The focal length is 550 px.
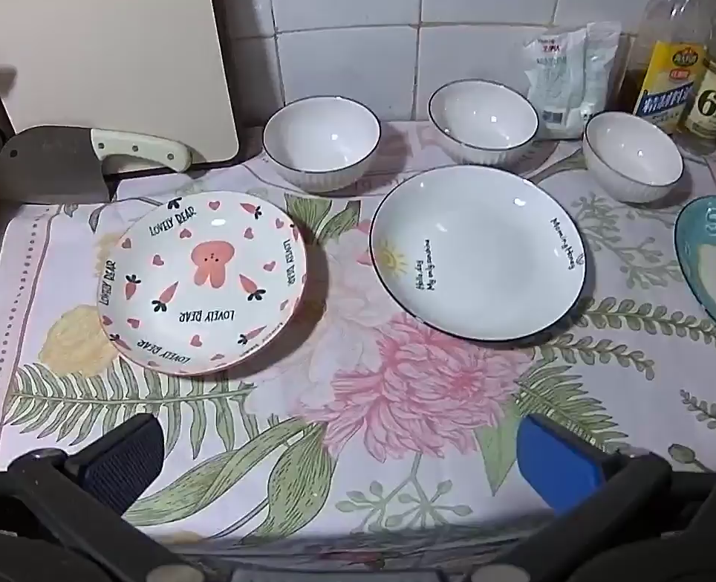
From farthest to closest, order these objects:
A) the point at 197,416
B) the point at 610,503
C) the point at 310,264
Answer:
the point at 310,264
the point at 197,416
the point at 610,503

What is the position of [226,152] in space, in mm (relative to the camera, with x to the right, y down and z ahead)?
(-142, -151, 579)

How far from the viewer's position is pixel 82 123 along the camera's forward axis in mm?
531

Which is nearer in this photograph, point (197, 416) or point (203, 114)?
point (197, 416)

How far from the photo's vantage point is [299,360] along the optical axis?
0.469m

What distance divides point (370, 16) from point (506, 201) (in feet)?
0.770

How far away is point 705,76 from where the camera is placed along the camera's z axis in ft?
1.741

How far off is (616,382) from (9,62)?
2.208ft

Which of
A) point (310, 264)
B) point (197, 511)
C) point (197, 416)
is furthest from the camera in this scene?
point (310, 264)

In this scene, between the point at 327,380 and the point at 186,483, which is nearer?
the point at 186,483

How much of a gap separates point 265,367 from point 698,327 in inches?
16.46

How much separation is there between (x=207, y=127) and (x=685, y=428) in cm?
55.3

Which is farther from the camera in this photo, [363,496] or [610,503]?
[363,496]

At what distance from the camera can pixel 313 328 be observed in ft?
1.590

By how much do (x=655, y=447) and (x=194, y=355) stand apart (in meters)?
0.406

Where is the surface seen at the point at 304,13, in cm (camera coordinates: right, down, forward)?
(-5.2, -28.2, 51.1)

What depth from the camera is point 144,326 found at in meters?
0.478

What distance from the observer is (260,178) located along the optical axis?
1.907 ft

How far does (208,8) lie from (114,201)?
241 millimetres

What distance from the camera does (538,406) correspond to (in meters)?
0.439

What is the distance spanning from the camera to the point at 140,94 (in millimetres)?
515

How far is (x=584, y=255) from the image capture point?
483 millimetres

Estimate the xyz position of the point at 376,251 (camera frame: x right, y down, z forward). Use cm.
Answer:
(1.7, -3.5, 49.5)
